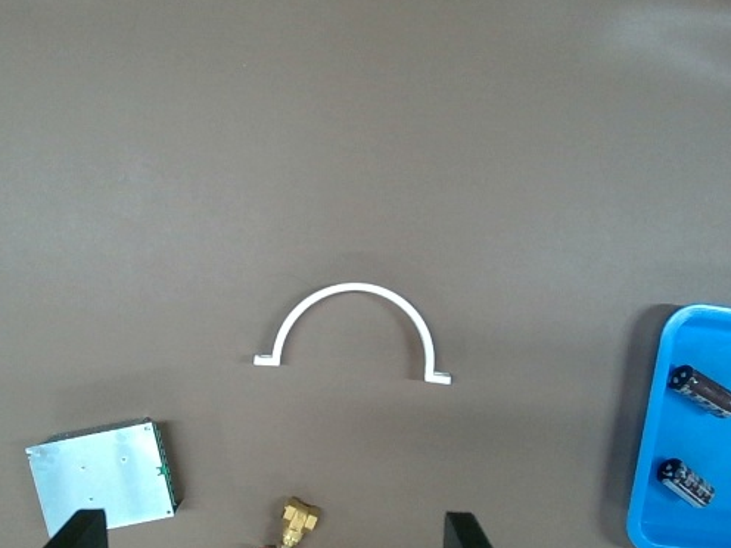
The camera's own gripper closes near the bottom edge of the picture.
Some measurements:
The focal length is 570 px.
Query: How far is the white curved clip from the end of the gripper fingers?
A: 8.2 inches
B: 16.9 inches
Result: B
